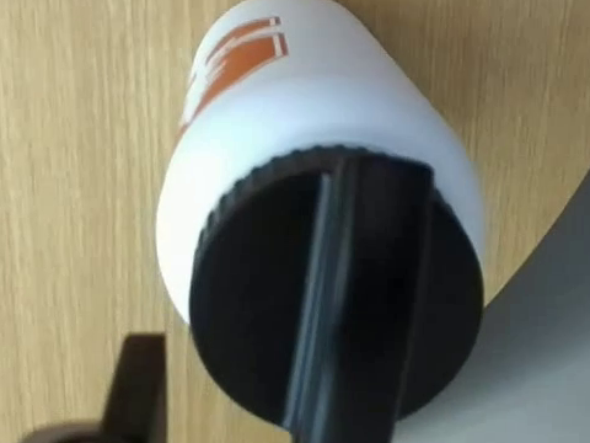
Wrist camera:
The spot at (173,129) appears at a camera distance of 42.3 cm.
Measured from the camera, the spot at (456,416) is 55.2 cm away.
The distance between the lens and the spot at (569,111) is 43.6 cm.
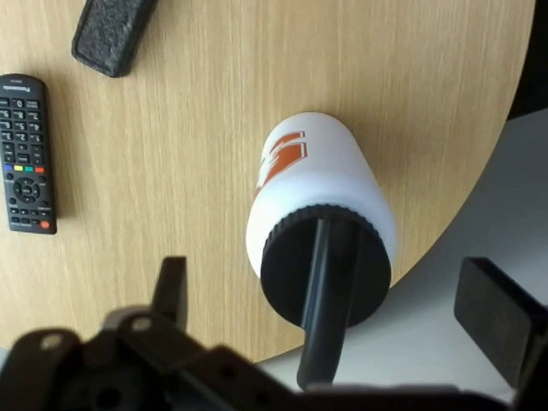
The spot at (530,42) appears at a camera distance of 114.0 cm.
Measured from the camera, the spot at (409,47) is 44.7 cm away.
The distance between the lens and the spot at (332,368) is 22.5 cm.
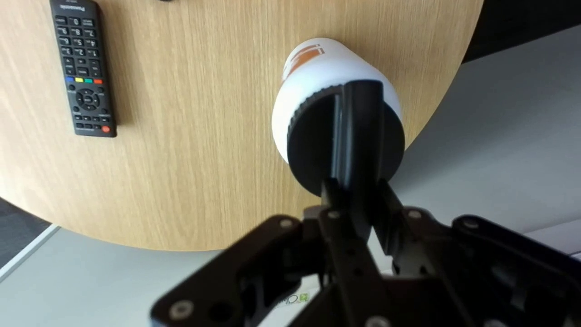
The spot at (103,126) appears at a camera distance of 40.3 cm.
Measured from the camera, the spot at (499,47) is 106.4 cm away.
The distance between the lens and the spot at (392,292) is 8.8 cm.
